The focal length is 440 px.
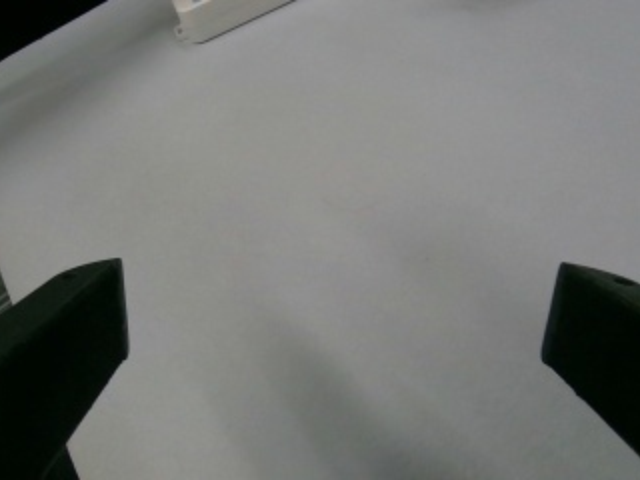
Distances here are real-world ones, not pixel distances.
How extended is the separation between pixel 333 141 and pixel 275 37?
0.14m

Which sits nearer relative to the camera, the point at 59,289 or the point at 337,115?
the point at 59,289

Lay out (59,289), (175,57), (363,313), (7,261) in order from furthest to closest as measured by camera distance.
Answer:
(175,57) > (7,261) > (363,313) > (59,289)

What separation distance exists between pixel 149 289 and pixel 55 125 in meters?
0.22

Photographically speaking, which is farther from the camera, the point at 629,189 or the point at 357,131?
the point at 357,131

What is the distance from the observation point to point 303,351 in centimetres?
16.6

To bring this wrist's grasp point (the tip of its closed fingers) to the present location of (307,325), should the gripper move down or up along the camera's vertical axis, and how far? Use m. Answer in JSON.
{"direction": "down", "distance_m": 0.027}

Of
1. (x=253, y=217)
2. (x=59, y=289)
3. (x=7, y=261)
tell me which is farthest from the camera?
(x=7, y=261)

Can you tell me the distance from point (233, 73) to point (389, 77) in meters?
0.12

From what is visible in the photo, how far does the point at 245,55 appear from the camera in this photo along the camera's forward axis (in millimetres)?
320

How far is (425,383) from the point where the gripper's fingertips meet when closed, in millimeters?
65

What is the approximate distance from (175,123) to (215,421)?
0.20 metres

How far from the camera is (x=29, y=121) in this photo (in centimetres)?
35.4

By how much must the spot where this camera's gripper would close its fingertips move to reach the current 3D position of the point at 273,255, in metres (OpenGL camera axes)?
(-0.022, 0.000, -0.086)

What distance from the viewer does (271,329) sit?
0.18 metres

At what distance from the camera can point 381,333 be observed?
0.536 feet

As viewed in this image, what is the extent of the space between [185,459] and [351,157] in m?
0.15

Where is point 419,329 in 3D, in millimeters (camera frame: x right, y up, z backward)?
(36, -32, -161)

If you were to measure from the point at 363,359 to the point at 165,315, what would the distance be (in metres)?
0.09

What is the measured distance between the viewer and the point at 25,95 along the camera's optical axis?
0.39m

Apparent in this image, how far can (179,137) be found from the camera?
277mm

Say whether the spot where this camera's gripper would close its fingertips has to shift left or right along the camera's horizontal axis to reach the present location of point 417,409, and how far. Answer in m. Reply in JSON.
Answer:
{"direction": "right", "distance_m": 0.031}

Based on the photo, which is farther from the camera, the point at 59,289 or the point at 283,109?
the point at 283,109

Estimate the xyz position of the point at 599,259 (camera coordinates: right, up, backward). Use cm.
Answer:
(9.9, -0.7, -16.1)

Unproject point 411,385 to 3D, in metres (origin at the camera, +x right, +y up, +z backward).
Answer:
(0.031, -0.049, -0.150)

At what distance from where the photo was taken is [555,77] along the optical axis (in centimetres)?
22.3

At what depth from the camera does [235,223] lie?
21.7 centimetres
